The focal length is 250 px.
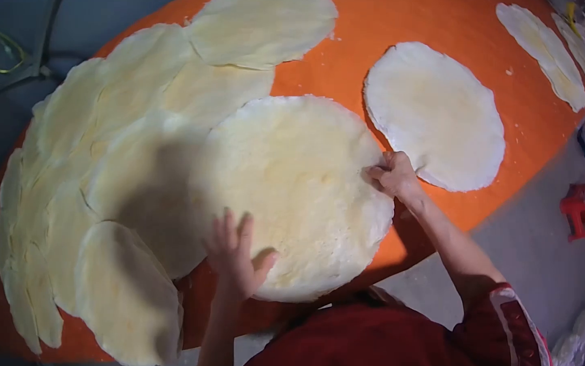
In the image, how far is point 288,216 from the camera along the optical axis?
44.6 centimetres

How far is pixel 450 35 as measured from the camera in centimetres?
53.5

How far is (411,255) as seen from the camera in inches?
17.07

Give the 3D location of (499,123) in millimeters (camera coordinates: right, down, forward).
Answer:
(510, -155, 445)

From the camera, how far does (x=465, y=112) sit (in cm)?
44.1

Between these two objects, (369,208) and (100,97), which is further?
(100,97)

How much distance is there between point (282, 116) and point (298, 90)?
0.07 metres

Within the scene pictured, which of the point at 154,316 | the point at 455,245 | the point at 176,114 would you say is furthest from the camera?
the point at 176,114

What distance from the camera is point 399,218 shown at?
44.0 centimetres

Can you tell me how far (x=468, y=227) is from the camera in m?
0.44

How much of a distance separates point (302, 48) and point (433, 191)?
0.42 meters

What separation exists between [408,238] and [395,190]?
0.14 meters

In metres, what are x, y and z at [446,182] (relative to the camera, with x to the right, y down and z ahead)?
(0.313, -0.003, 0.438)

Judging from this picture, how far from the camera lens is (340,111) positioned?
1.507 ft

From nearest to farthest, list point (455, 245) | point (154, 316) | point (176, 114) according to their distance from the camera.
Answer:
point (455, 245) < point (154, 316) < point (176, 114)

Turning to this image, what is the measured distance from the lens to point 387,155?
0.39 metres

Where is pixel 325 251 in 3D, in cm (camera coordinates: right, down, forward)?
(5.9, 12.0, 42.1)

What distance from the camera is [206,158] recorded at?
465 mm

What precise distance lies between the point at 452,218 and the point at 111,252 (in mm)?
748

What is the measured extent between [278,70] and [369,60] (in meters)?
0.22

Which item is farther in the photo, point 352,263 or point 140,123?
point 140,123

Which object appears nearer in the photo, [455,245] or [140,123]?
[455,245]

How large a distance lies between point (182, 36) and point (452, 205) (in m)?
0.77
